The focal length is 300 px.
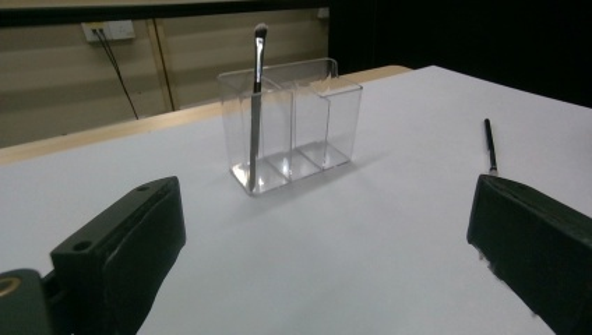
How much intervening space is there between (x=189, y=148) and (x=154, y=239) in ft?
0.993

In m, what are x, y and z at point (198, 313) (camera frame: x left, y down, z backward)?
(0.062, 0.092, -0.191)

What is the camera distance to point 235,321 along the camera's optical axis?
0.615 feet

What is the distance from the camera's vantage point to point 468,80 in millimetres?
591

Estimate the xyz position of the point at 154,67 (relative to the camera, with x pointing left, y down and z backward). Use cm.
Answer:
(63.7, -44.7, -134.8)

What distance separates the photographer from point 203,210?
27.0cm

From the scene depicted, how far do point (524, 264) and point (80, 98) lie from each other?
1.512 metres

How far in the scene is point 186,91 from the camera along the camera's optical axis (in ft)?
4.907

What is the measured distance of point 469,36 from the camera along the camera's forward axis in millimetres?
1086

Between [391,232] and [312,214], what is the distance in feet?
0.227

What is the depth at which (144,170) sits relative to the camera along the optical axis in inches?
12.49

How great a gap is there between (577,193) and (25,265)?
488mm

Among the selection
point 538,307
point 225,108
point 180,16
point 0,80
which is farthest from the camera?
point 0,80

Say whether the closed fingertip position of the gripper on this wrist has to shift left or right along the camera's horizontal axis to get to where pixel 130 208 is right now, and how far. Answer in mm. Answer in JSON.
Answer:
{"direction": "left", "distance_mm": 47}

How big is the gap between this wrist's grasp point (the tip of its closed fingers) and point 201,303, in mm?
137

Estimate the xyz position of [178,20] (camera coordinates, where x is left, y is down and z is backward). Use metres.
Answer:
(0.523, -0.649, -1.326)

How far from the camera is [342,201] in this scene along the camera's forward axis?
0.932ft

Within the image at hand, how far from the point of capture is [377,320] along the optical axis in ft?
0.625

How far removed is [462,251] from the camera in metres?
0.238

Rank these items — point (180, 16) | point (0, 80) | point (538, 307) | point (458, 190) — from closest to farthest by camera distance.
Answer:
point (538, 307) → point (458, 190) → point (180, 16) → point (0, 80)

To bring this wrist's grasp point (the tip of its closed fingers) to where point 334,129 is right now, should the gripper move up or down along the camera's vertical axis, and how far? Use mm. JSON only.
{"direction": "up", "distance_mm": 45}

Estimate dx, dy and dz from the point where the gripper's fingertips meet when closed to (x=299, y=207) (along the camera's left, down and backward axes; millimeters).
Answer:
(7, 29, -163)

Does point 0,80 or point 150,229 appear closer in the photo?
point 150,229

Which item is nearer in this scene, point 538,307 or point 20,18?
point 538,307

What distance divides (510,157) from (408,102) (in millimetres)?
178

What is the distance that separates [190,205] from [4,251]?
136mm

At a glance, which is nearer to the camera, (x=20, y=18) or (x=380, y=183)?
(x=380, y=183)
